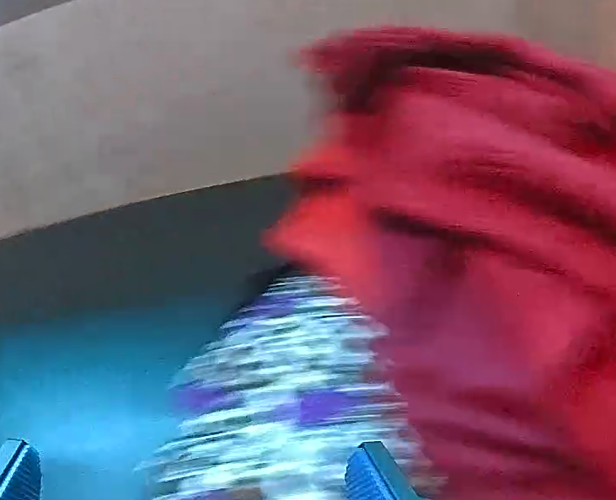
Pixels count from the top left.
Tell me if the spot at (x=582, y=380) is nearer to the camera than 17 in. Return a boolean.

true

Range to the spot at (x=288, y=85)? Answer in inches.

28.6 in

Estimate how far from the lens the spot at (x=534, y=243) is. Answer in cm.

24.2 cm

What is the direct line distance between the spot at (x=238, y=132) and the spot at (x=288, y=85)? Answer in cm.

10.2 cm

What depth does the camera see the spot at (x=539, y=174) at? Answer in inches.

9.9 in

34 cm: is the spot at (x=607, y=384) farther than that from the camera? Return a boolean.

false

